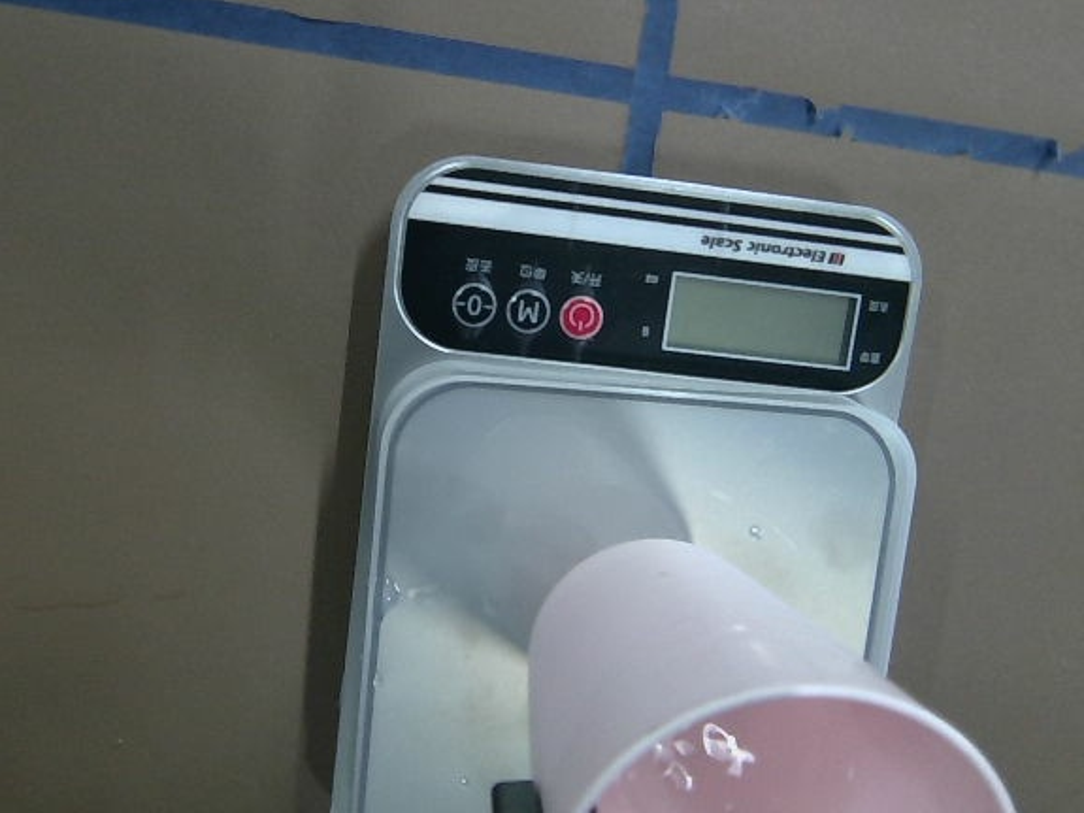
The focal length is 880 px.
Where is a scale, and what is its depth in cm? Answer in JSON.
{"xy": [621, 359], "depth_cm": 24.0}
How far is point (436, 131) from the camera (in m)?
0.248
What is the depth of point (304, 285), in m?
0.250
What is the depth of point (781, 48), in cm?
25.4
